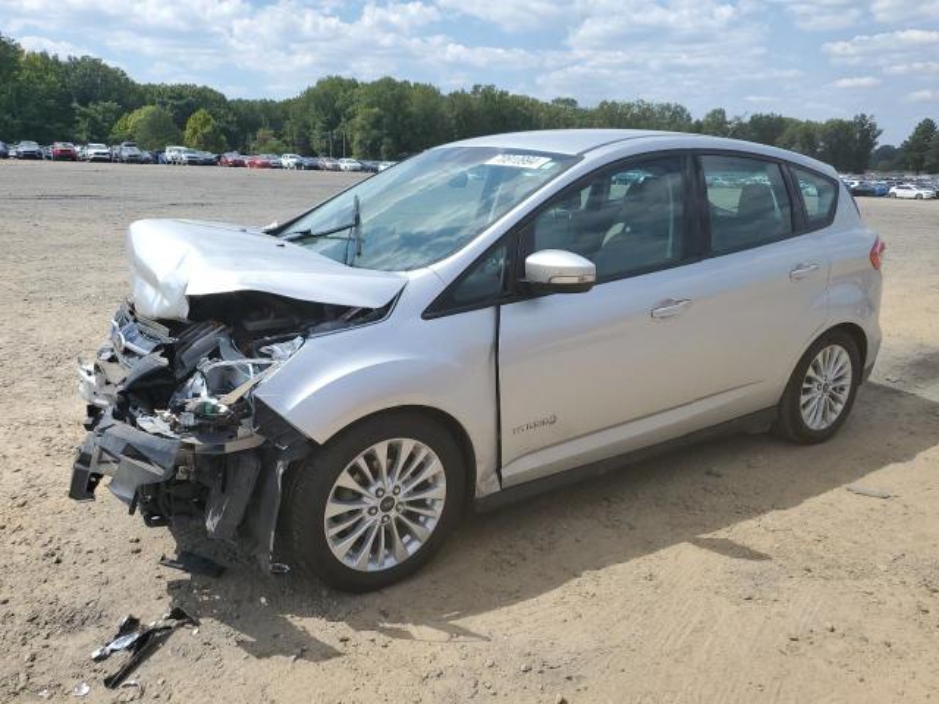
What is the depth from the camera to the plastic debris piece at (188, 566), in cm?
364.0
